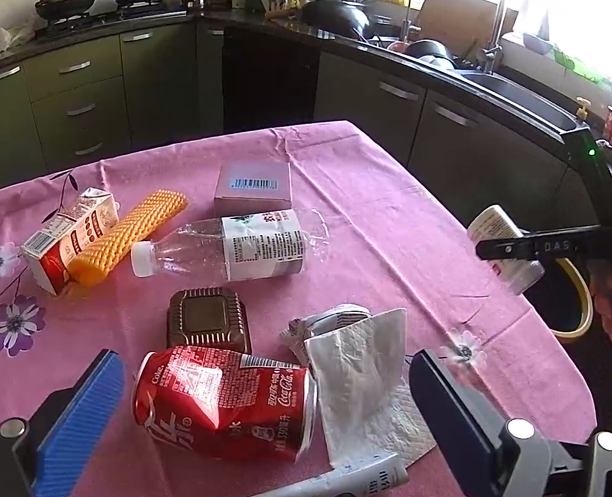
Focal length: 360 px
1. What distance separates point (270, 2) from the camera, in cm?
134.8
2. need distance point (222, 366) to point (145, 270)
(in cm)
12.7
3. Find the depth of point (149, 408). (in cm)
18.3
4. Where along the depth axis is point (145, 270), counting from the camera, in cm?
29.4
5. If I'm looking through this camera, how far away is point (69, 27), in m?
1.219
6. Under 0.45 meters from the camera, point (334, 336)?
yes
